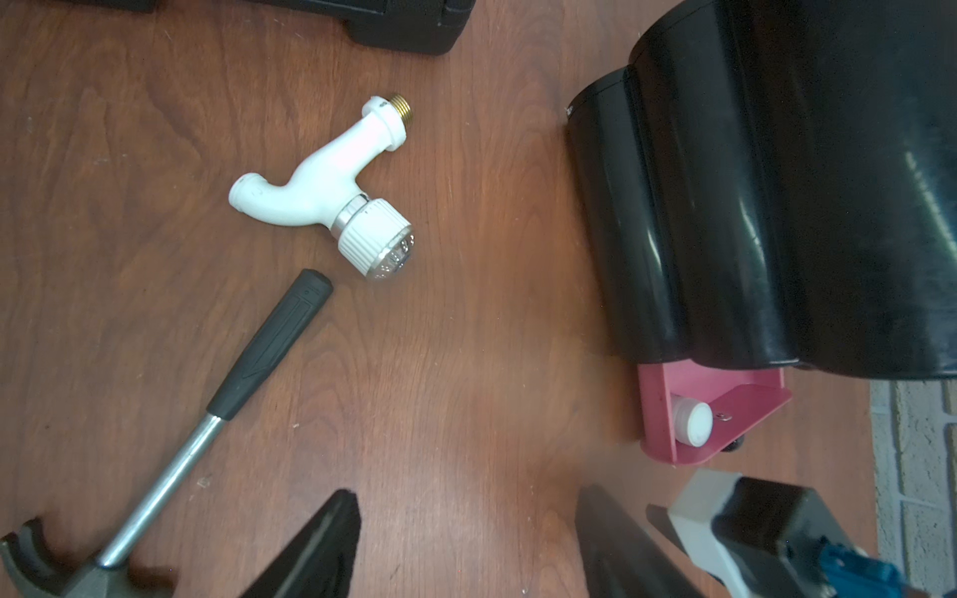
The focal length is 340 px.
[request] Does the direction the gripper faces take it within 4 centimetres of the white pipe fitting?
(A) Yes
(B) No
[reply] (B)
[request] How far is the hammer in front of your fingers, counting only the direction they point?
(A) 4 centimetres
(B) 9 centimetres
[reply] (B)
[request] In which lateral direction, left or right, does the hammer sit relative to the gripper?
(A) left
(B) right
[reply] (A)
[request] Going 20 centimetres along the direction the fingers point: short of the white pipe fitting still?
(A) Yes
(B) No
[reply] (B)
